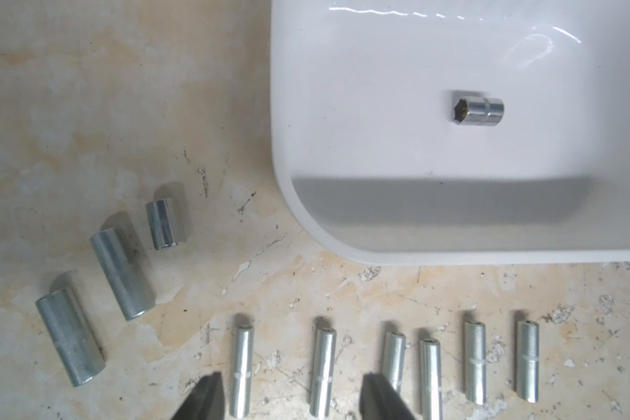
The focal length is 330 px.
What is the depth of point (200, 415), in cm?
7.5
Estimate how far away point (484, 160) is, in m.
0.22
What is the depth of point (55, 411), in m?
0.18
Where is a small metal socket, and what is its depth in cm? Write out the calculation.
Pixel: (61, 312)
Edges: (52, 293), (90, 378)
Apparent span = sqrt((90 - 52)^2 + (378 - 293)^2) = 93 px
Actual span: about 4.7 cm
Depth = focal length * actual span / apparent span = 330 * 4.7 / 93 = 16.7 cm
